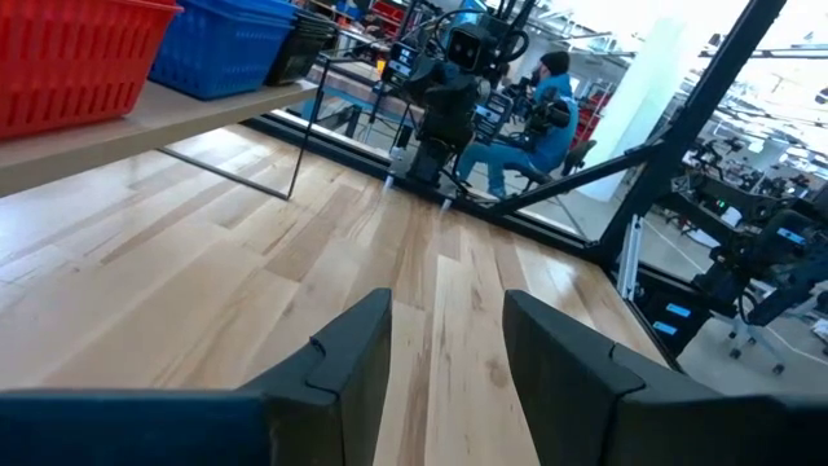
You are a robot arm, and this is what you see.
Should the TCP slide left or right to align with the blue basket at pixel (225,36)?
Left.

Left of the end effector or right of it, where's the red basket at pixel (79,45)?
Left.

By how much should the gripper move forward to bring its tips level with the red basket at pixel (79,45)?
Roughly 7.7 cm.

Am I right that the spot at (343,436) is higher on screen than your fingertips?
No.

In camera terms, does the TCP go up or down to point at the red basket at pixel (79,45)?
Up.

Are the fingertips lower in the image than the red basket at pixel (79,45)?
Yes.

